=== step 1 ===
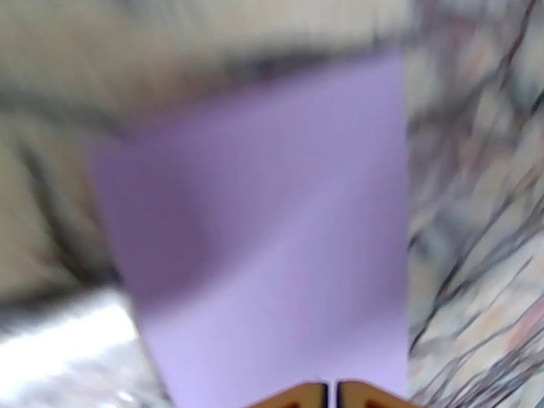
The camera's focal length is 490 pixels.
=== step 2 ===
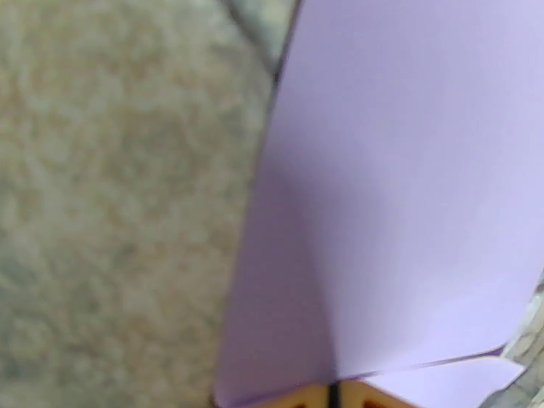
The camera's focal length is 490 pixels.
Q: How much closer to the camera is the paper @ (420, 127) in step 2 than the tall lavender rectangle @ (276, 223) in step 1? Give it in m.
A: 0.049 m
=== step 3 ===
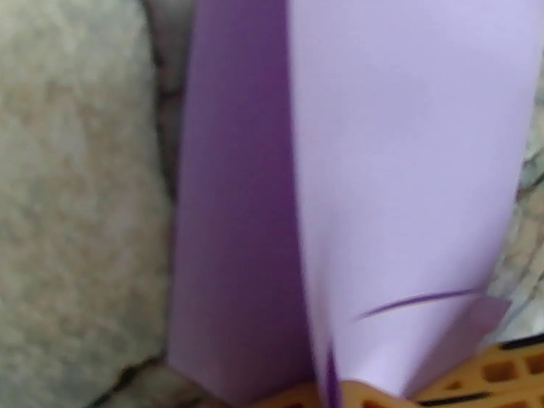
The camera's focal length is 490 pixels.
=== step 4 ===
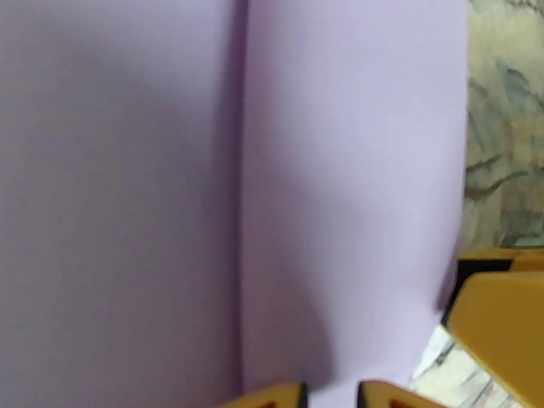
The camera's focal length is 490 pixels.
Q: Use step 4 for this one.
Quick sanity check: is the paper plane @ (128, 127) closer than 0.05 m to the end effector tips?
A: no
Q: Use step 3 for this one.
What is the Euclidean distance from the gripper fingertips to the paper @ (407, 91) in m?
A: ~0.062 m
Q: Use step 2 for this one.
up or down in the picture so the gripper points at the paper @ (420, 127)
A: up
